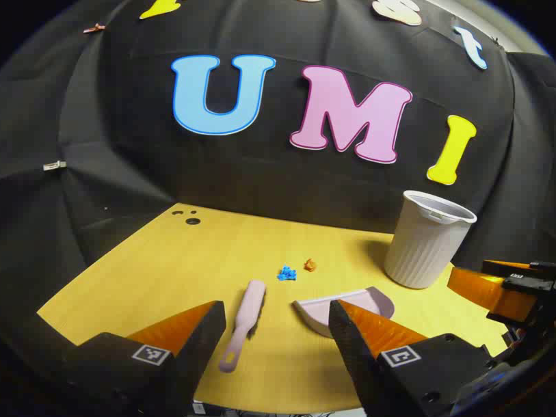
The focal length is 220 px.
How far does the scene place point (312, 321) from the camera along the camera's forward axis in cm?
38.0

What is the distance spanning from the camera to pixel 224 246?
0.629m

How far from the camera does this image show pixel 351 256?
67.2 centimetres

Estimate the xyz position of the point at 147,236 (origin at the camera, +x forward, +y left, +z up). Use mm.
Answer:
(592, 407, -102)

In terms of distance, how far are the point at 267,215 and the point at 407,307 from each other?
60.2cm

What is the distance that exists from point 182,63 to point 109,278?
710 mm

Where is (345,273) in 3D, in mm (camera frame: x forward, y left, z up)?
(580, -192, -212)

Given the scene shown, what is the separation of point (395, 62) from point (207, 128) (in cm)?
64.6

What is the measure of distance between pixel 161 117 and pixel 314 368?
86.1 cm

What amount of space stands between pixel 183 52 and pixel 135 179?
0.556 meters

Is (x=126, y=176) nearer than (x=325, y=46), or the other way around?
(x=325, y=46)

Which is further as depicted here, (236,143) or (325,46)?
(236,143)

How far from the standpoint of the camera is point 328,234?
78.9 cm

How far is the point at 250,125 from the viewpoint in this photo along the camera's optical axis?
621 mm

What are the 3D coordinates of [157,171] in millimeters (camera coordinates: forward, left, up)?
(719, 449, 154)

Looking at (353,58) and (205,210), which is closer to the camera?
(353,58)

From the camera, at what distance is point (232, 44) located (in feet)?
1.492

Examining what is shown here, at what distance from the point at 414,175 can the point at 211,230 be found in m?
0.745

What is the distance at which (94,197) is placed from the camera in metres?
0.628

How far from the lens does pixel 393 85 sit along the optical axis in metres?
0.500

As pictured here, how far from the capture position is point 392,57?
0.444 meters
